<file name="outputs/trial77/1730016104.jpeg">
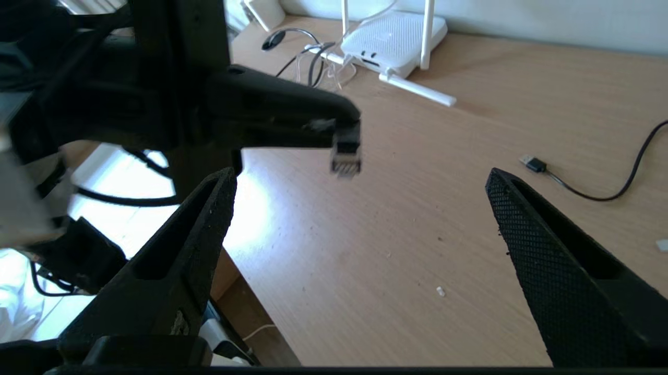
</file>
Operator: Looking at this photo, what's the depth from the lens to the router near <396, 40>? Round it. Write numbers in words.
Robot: fifty-nine centimetres
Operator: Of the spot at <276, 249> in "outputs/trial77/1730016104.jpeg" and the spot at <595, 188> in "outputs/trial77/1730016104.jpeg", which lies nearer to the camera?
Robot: the spot at <595, 188> in "outputs/trial77/1730016104.jpeg"
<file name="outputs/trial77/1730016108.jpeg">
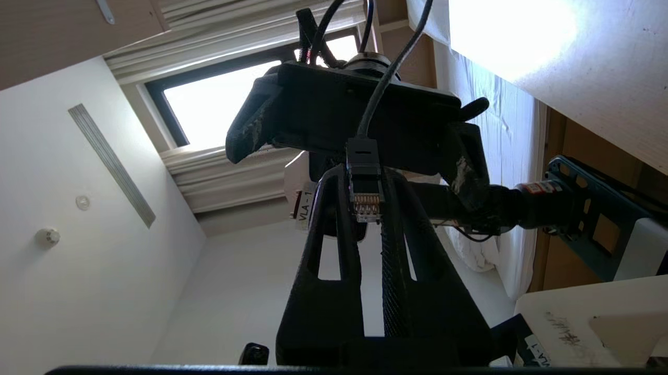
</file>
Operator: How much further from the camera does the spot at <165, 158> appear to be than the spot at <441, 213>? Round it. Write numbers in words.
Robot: two hundred twenty-four centimetres
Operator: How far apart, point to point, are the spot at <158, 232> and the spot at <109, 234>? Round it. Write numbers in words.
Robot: fifty centimetres
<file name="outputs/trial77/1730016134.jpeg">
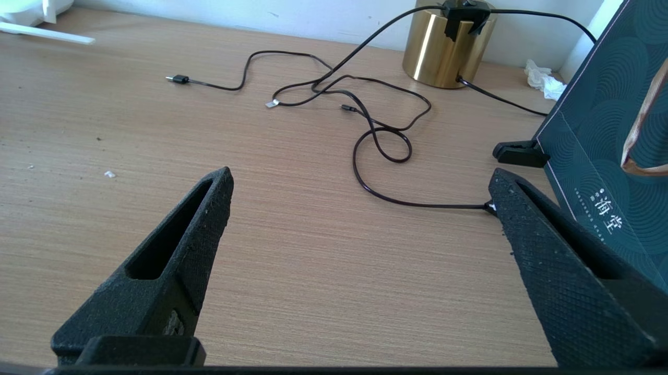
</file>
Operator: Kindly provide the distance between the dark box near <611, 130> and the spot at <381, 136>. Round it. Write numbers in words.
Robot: twenty-three centimetres
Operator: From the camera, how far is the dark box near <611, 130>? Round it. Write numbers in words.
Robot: thirty-three centimetres
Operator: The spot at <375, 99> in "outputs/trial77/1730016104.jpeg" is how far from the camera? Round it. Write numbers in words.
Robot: sixty centimetres
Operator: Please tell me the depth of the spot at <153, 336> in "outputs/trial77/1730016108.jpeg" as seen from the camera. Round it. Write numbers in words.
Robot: two hundred thirty-one centimetres
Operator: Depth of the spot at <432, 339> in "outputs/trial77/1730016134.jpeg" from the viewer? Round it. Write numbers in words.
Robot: twenty-seven centimetres
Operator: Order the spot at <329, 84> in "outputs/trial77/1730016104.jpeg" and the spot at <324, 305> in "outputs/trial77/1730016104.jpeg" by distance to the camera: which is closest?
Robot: the spot at <324, 305> in "outputs/trial77/1730016104.jpeg"
